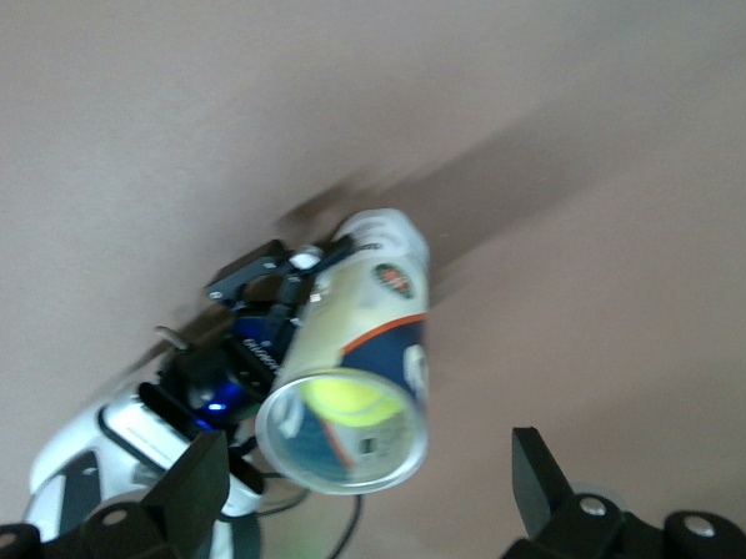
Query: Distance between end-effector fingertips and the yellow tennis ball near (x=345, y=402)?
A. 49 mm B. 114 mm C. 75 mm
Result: C
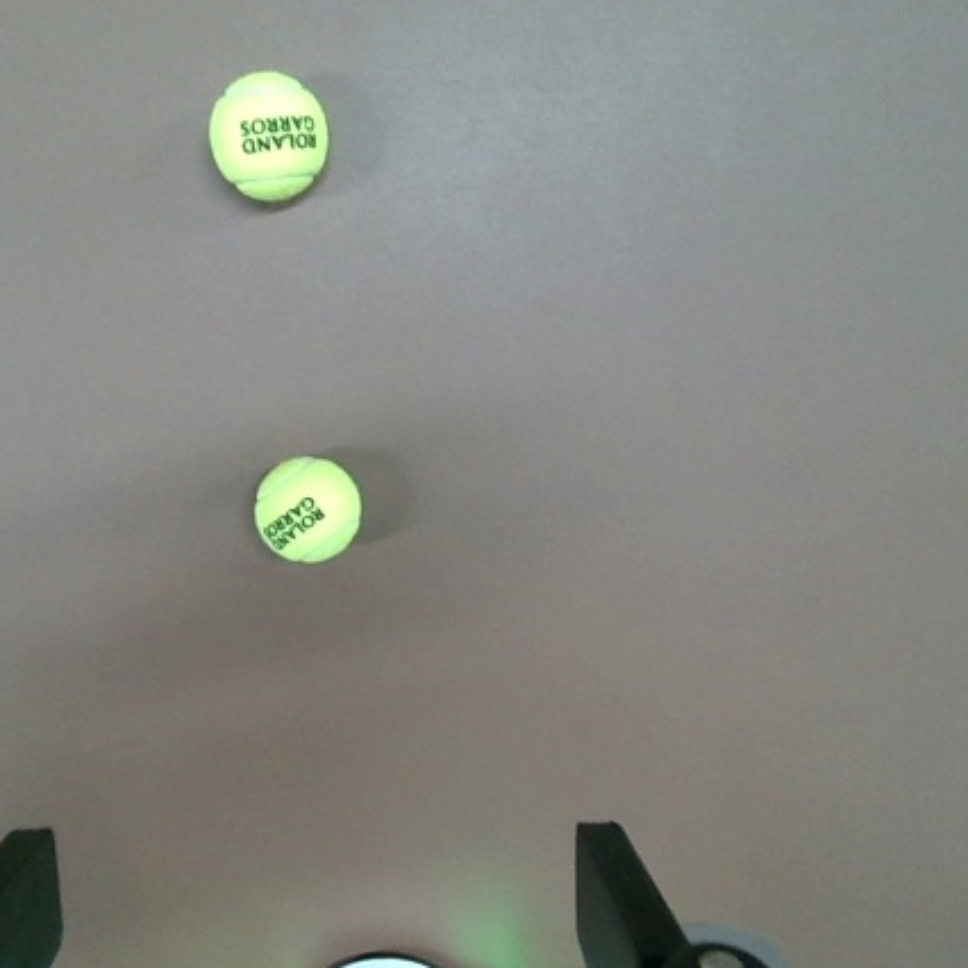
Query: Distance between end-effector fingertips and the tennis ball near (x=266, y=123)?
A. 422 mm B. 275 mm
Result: A
